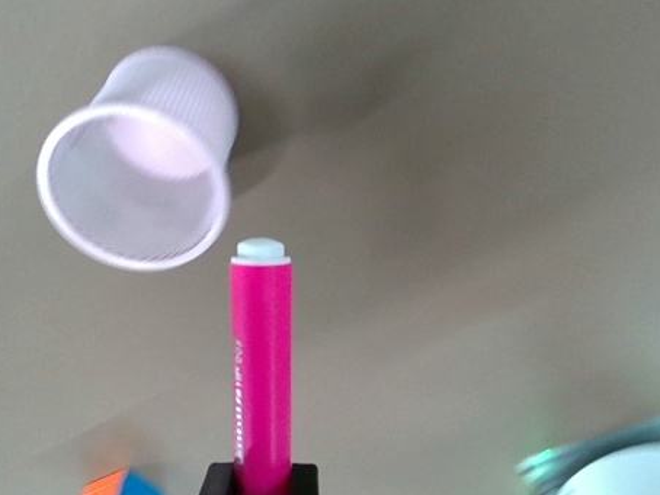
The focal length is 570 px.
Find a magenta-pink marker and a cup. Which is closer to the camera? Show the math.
Magenta-pink marker: pixel (260, 266), depth ≈ 13.1 cm
Cup: pixel (133, 167), depth ≈ 35.3 cm
Comparison: 13.1 < 35.3
Answer: magenta-pink marker
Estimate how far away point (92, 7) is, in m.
0.303
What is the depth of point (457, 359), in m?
0.480
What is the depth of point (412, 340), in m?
0.465
